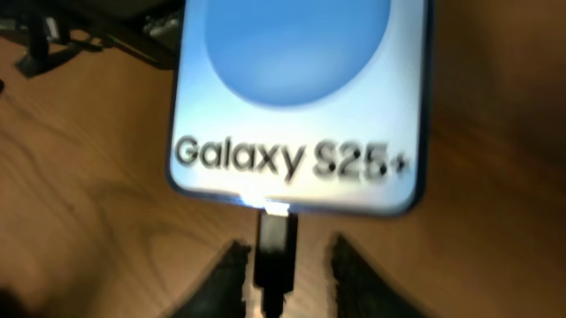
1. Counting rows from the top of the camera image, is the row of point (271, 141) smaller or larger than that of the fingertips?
Smaller.
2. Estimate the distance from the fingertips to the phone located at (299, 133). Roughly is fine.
0.05 metres.
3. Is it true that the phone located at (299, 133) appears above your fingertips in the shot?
Yes.
